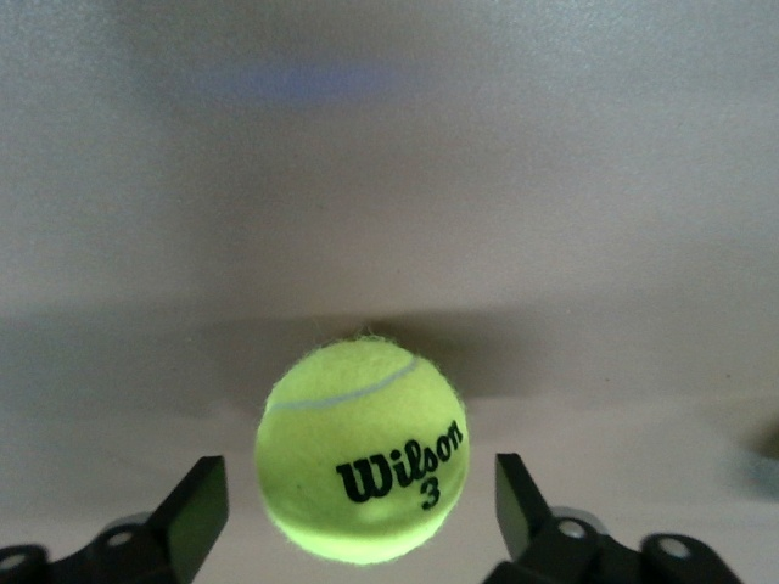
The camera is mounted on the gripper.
Report the horizontal and vertical correction that brings the gripper in line with the tennis ball. Give it in millimeters.
right 3 millimeters and up 24 millimeters

